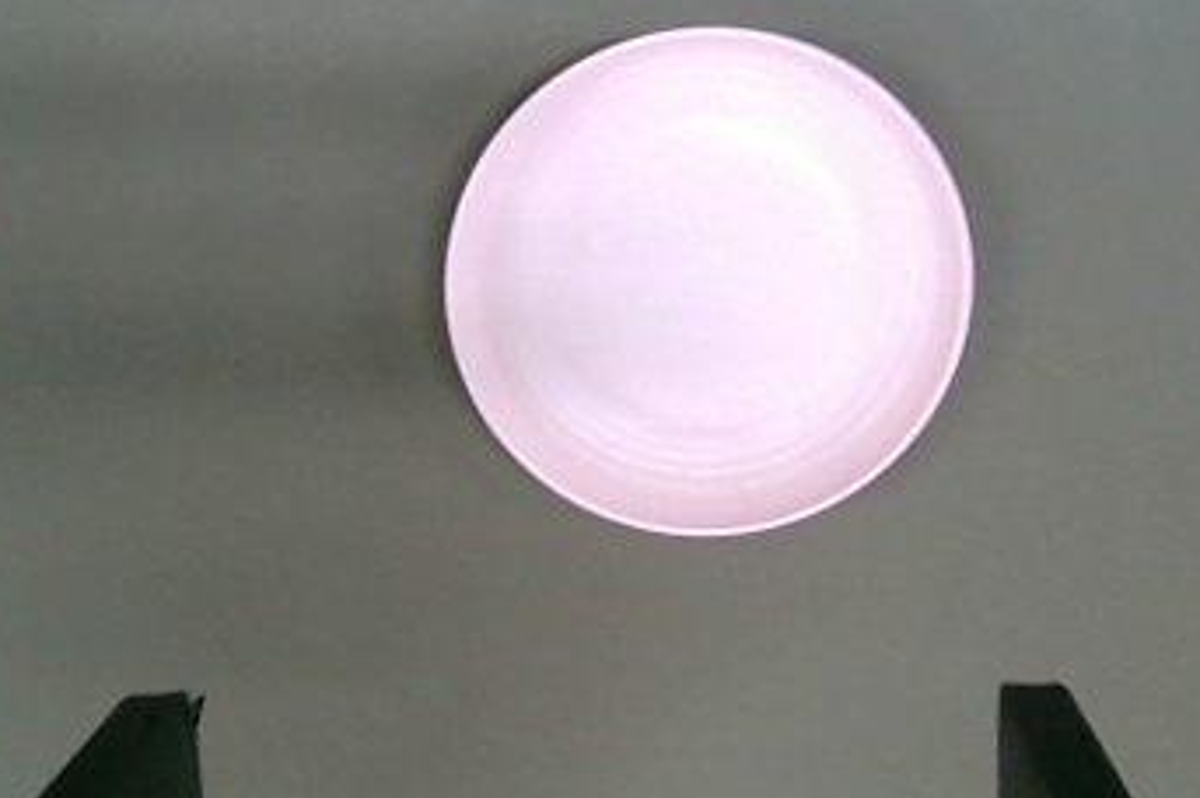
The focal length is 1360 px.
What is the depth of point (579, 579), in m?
0.56
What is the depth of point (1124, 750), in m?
0.58
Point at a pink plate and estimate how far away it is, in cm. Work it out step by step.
Pixel: (708, 239)
Opposite edges: (446, 281), (970, 281)
Size in the image = 970 - 446 = 524 px
Real size: about 19.8 cm
Distance from the camera = focal length * real size / size in the image = 1360 * 19.8 / 524 = 51.4 cm
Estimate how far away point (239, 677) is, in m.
0.56
